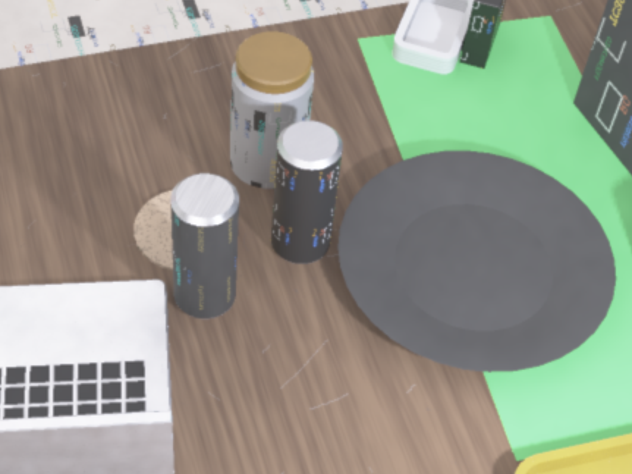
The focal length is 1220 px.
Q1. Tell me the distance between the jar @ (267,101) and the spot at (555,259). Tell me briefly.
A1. It's about 11.5 inches.

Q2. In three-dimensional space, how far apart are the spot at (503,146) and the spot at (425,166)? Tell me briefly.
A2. Roughly 3.7 inches in a straight line.

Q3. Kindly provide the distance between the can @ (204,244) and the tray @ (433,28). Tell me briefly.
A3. Approximately 17.6 inches.

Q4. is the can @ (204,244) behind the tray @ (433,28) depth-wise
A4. No

